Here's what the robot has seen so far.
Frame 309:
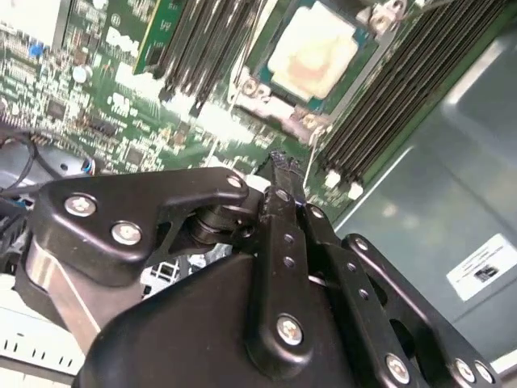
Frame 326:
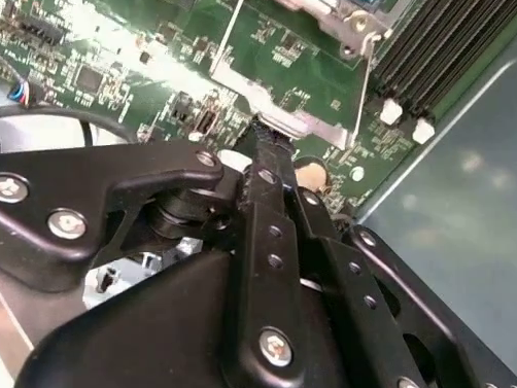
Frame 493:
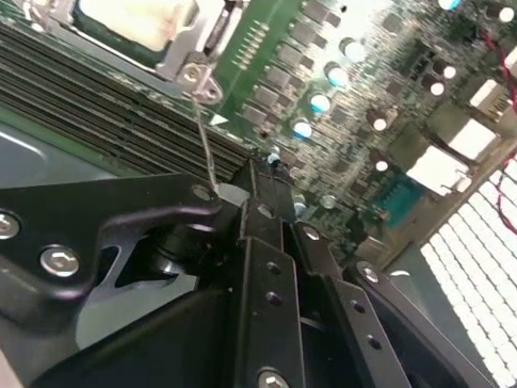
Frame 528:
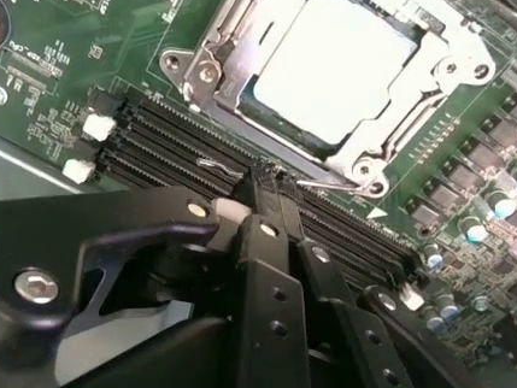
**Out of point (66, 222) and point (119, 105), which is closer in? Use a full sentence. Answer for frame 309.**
Of point (66, 222) and point (119, 105), the lower depth value goes to point (66, 222).

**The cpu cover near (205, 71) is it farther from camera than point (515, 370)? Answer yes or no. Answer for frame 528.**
no

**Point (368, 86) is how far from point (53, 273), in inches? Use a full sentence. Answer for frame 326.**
A string stretched from point (53, 273) to point (368, 86) would measure 6.8 in.

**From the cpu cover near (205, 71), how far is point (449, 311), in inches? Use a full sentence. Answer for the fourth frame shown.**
A string stretched from the cpu cover near (205, 71) to point (449, 311) would measure 6.0 in.

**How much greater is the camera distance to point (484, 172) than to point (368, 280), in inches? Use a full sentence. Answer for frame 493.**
Relative to the camera, point (484, 172) is deeper than point (368, 280) by 2.8 in.

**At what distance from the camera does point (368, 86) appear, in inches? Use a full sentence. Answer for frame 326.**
Along the camera's viewing axis, point (368, 86) is 7.8 in out.

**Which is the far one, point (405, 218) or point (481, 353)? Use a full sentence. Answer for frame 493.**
Checking point (405, 218) against point (481, 353), the farther from the camera turns out to be point (405, 218).

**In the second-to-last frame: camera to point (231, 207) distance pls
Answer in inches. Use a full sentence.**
The distance between the lens and point (231, 207) is 4.8 in.

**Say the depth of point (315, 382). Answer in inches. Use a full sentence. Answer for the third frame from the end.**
From the lens, point (315, 382) is about 2.8 in away.

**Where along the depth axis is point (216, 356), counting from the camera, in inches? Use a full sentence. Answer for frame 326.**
From where the picture was taken, point (216, 356) is about 2.5 in away.

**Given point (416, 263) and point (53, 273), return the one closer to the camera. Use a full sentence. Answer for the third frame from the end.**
Comparing how far point (416, 263) and point (53, 273) are from the camera, the nearer is point (53, 273).

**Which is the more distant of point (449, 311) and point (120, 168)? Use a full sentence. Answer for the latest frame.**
Comparing point (449, 311) with point (120, 168), the object at greater depth is point (449, 311).

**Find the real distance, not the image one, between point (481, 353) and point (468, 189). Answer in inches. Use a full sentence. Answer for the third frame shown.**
Between point (481, 353) and point (468, 189), the distance is 2.8 in.

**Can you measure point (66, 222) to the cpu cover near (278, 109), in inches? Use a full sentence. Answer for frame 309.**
distance from point (66, 222) to the cpu cover near (278, 109) is roughly 6.5 in

